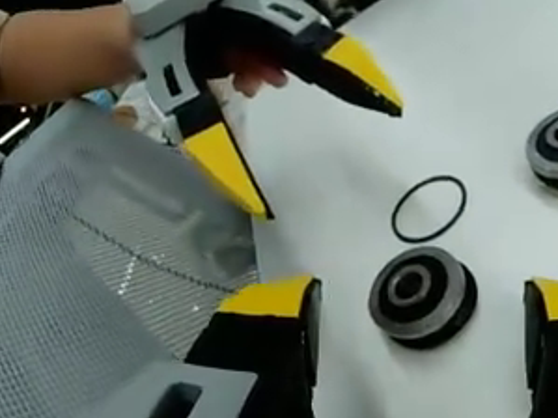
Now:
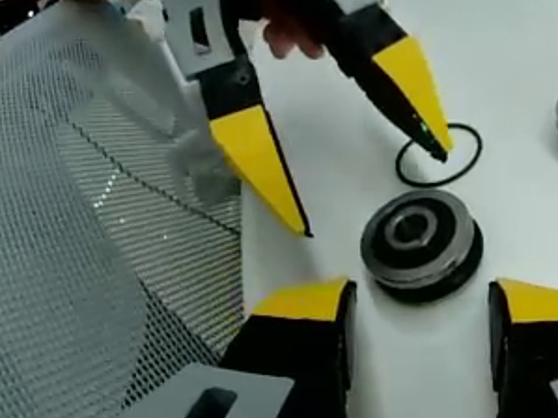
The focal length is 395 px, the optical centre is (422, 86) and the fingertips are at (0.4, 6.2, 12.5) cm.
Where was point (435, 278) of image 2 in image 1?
[436, 326]
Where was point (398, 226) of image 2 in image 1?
[397, 286]
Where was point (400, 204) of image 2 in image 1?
[397, 264]
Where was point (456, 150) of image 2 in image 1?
[443, 202]
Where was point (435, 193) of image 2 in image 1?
[428, 249]
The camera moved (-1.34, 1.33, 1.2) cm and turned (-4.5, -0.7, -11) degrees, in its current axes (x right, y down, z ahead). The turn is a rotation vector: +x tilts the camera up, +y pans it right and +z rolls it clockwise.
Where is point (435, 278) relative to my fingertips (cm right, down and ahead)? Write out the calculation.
Match in image 1: (436, 326)
Lens distortion: too large to triangulate
Depth ≈ 11.8 cm
Right of the camera ≈ 0.4 cm
Down from the camera ≈ 6.3 cm
From the fingertips = (right, down, depth) - fingertips = (0.4, 6.3, 11.8) - (0.4, 6.2, 12.5) = (0.0, 0.1, -0.7) cm
Between the fingers? yes
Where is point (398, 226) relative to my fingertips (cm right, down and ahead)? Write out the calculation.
Match in image 1: (397, 286)
Lens distortion: too large to triangulate
Depth ≈ 13.5 cm
Right of the camera ≈ -0.9 cm
Down from the camera ≈ 5.0 cm
From the fingertips = (right, down, depth) - fingertips = (-0.9, 5.0, 13.5) - (0.4, 6.2, 12.5) = (-1.3, -1.2, 1.0) cm
Between the fingers? maybe
